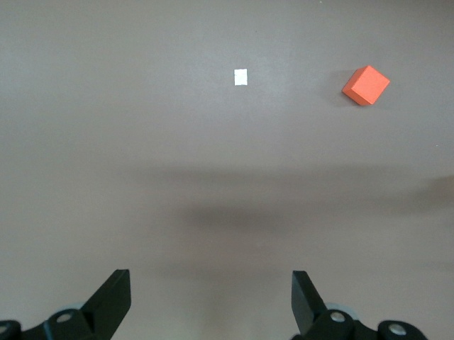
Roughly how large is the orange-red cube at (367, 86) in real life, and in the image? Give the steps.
True size ≈ 5.8 cm
Edges: (352, 76), (379, 95)
Apparent size = sqrt((379 - 352)^2 + (95 - 76)^2) = 33 px
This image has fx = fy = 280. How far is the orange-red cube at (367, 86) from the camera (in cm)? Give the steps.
Distance from the camera = focal length * true size / apparent size = 280 * 5.8 / 33 = 49.2 cm
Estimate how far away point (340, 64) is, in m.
0.513
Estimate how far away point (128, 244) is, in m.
0.612
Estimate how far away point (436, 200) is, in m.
0.564
